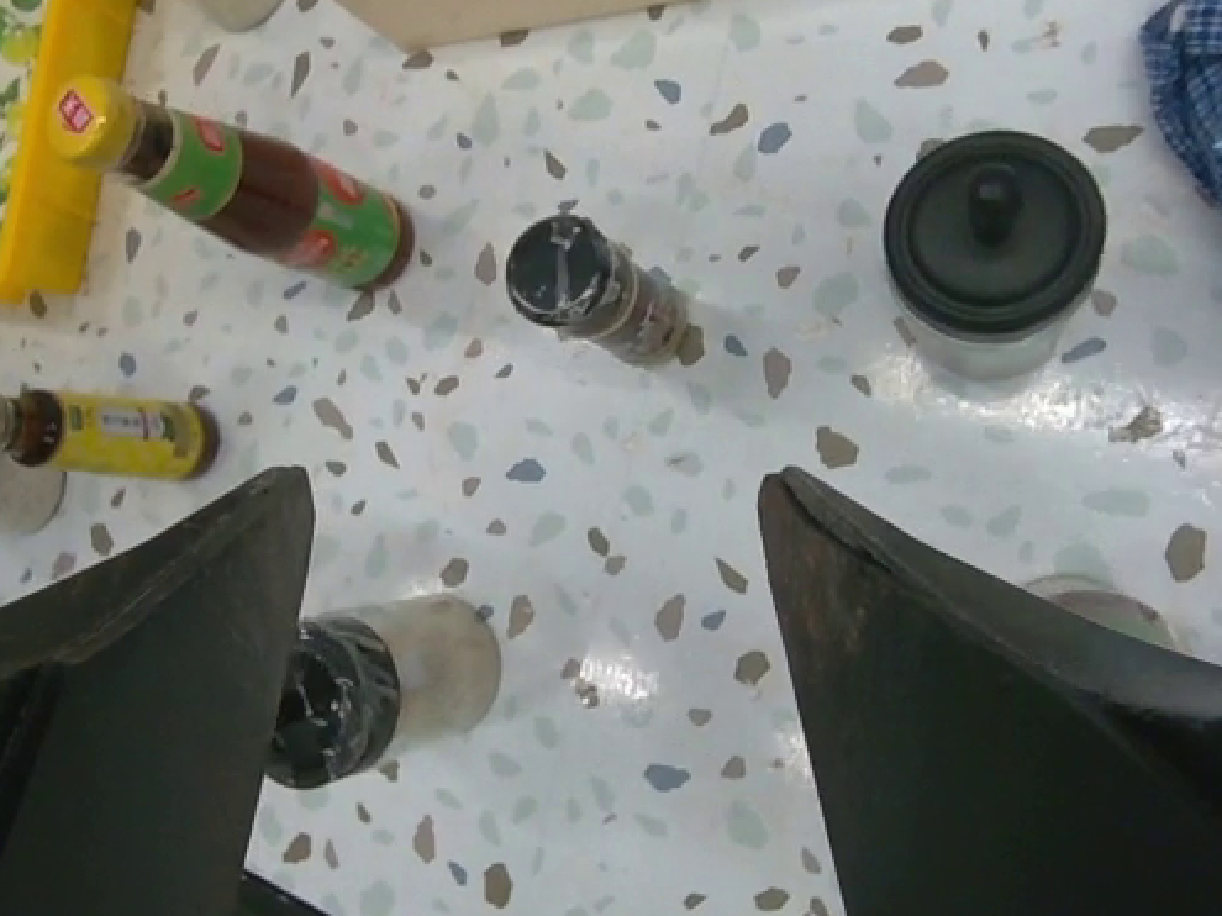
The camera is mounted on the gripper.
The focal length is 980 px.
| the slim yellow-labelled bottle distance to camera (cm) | 44.6 |
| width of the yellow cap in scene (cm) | 3.1 |
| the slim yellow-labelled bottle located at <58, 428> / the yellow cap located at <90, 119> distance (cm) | 17.1 |
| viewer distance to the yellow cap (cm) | 33.6 |
